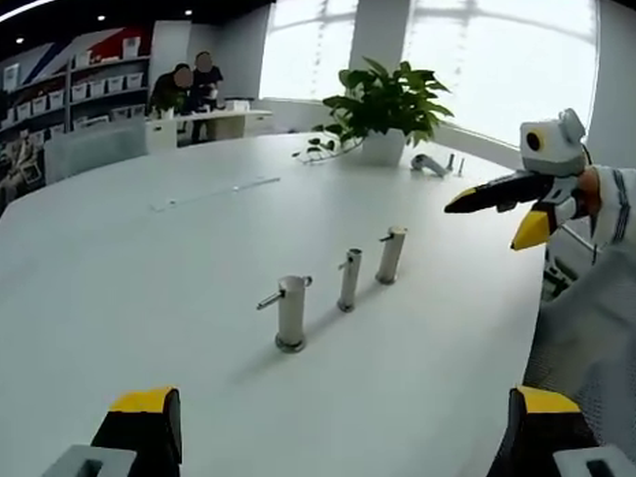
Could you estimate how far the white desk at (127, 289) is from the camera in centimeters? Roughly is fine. 27
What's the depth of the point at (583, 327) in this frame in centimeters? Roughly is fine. 21
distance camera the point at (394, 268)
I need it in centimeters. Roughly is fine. 32
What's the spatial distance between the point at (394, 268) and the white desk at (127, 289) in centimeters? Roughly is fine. 31
